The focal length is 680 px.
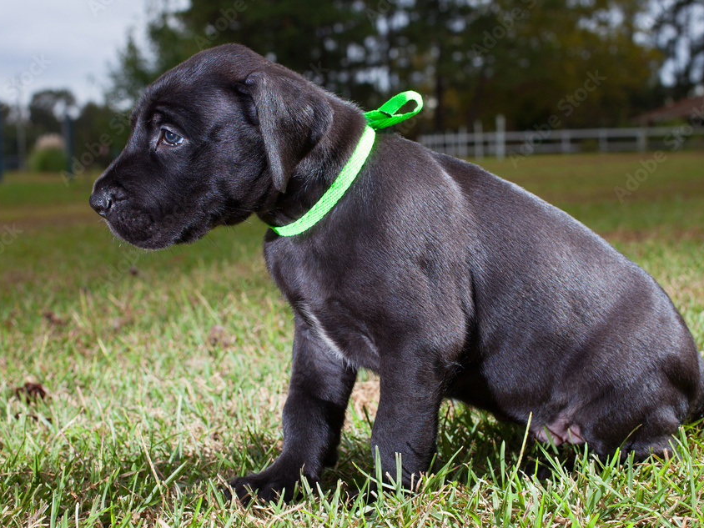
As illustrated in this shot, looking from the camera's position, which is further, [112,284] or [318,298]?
[112,284]

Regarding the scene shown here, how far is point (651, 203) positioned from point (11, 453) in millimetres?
8767

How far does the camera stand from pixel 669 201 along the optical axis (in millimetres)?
9421

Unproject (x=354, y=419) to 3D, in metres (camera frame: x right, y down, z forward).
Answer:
(0.01, 0.57, 2.48)

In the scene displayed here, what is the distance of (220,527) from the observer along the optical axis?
1.78m

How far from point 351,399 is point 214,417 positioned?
589 millimetres

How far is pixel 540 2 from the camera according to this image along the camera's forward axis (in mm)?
42040

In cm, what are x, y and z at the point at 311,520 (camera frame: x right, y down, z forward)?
(-11, 69, 180)

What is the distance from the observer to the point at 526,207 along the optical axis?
7.07ft

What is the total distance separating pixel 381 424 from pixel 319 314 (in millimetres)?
359

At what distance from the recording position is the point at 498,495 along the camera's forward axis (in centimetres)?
189

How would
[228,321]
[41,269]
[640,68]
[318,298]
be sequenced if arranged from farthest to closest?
1. [640,68]
2. [41,269]
3. [228,321]
4. [318,298]

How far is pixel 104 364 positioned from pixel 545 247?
208 cm

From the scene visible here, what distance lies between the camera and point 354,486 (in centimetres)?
217

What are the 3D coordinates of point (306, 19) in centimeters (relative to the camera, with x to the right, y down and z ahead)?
(-168, -903, 2491)

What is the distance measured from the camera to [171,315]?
376cm

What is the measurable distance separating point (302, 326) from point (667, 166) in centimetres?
1896

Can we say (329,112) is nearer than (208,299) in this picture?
Yes

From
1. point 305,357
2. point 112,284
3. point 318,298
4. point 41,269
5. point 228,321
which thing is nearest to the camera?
point 318,298

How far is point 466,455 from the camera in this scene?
2248 mm

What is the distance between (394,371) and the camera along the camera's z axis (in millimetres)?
1874

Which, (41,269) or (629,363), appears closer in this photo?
(629,363)

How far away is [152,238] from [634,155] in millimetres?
29498
